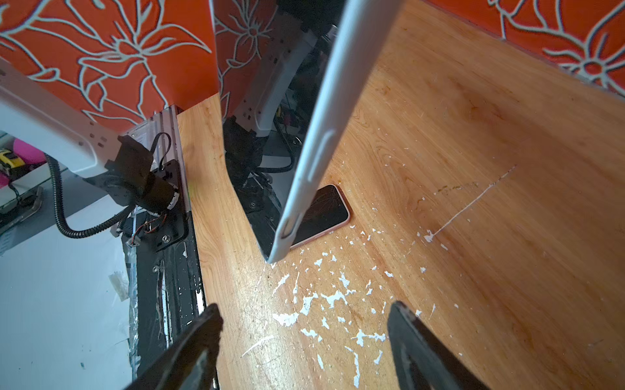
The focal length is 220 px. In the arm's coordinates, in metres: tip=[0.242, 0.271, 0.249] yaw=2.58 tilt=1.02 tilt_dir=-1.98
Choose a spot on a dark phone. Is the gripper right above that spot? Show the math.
Dark phone: pixel (328, 209)
Going straight down, the gripper lands at: (345, 322)
Error right in the picture ≈ -0.011 m
Error up in the picture ≈ 0.153 m
Picture right, in the arm's axes = (cos(yaw), sin(yaw)) = (cos(2.58), sin(2.58)) = (-0.846, 0.533)
Picture up, in the arm's axes = (-sin(yaw), cos(yaw)) = (-0.533, -0.846)
Move = error right × picture right + error up × picture up = -0.011 × (-0.846, 0.533) + 0.153 × (-0.533, -0.846) = (-0.072, -0.135) m
Goal = tip + move = (0.242, 0.271) + (-0.072, -0.135) = (0.170, 0.136) m
Length of the move = √((-0.072)² + (-0.135)²) = 0.153 m
Lined up (within 0.02 m)? 0.153 ≥ 0.02, so no
